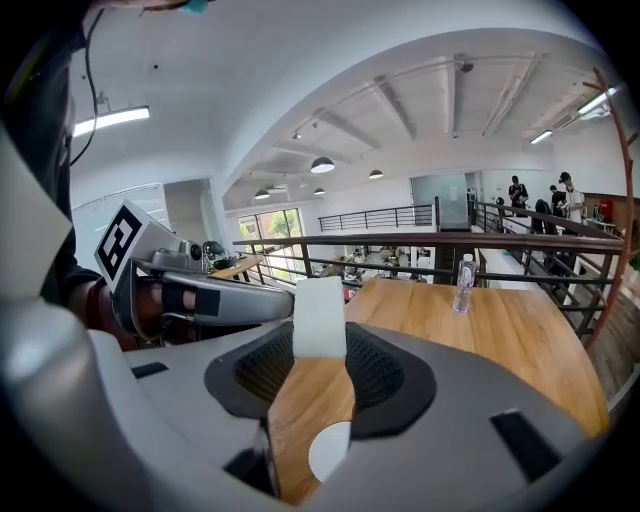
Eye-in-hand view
What is the depth value of the dark metal railing at 429,240?
=> Judging by eye, the dark metal railing at 429,240 is 0.73 metres from the camera.
Does the block at 321,318 lie farther from the camera than the spot at 328,378?
=> No
Out of the spot at 369,133 and the spot at 301,304, which one is the farther away?
=> Depth comparison of the spot at 369,133 and the spot at 301,304: the farther is the spot at 369,133.
Given the spot at 231,249 and the spot at 400,197, return the one farther from the camera.
=> Of the spot at 231,249 and the spot at 400,197, the one with the larger depth is the spot at 400,197.
i need the depth for the spot at 294,187
=> The depth of the spot at 294,187 is 5.59 metres.
